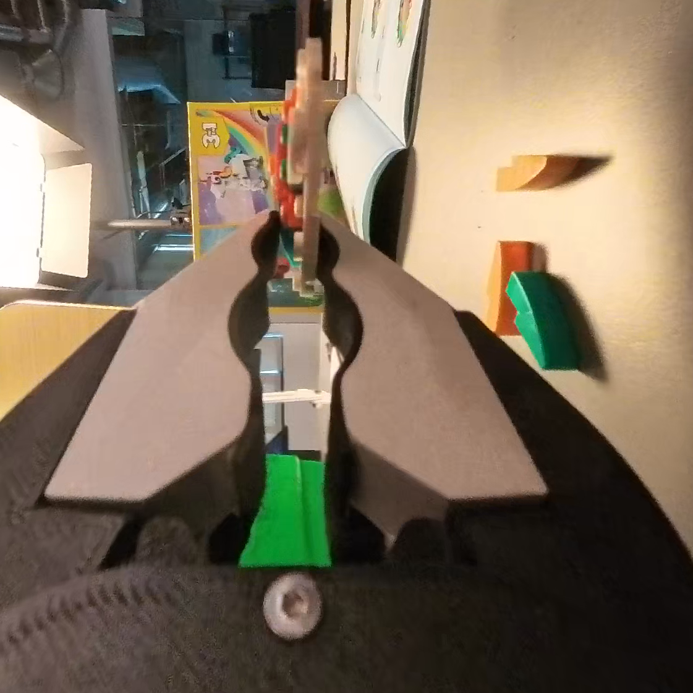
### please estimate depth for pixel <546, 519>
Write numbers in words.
seven centimetres

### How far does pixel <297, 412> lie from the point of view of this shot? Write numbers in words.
four hundred twenty-nine centimetres

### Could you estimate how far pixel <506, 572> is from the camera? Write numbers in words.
six centimetres

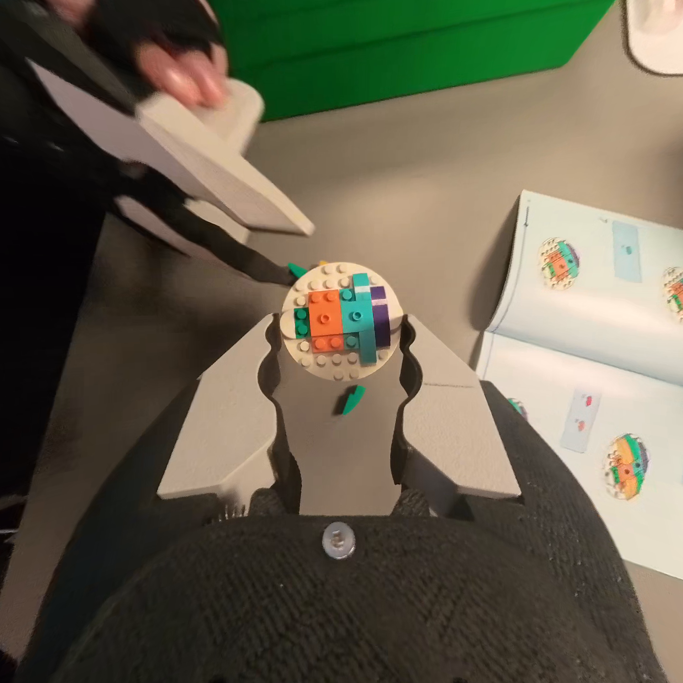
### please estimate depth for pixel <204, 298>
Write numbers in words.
twenty-three centimetres

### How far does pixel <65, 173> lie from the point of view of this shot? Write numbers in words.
fourteen centimetres

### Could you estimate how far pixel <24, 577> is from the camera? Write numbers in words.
twenty-two centimetres

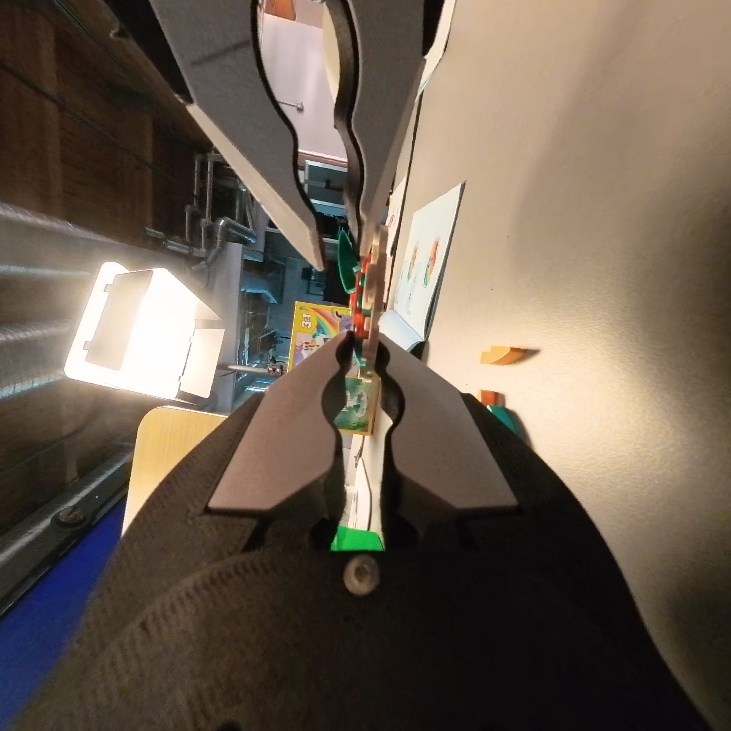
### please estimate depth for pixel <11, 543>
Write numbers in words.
two hundred eleven centimetres

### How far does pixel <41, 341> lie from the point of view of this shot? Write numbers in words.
two hundred nine centimetres

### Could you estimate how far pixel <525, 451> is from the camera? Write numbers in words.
eight centimetres

